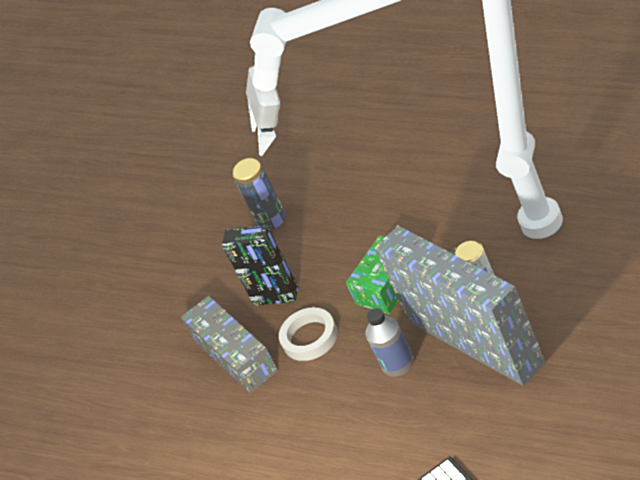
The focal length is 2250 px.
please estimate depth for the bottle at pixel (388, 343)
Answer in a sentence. It's about 13.0 ft away.
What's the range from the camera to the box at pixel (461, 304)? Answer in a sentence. Its depth is about 12.6 ft.
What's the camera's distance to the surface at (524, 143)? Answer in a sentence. The surface at (524, 143) sits about 13.0 ft away.
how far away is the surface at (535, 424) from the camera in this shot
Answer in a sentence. I'd say 12.6 ft.
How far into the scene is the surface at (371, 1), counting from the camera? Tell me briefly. Estimated at 12.4 ft.
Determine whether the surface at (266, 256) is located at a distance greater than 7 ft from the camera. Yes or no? yes
